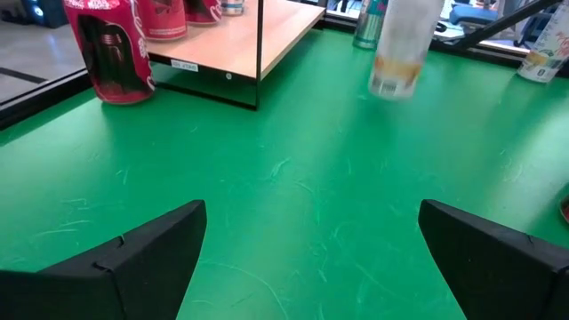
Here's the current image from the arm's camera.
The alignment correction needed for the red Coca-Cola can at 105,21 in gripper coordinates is 7.2 inches to the left and 3.5 inches up.
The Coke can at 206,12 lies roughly 16.5 inches from the fingertips.
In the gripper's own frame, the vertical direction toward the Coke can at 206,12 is up.
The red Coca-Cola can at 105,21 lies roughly 11.3 inches from the fingertips.
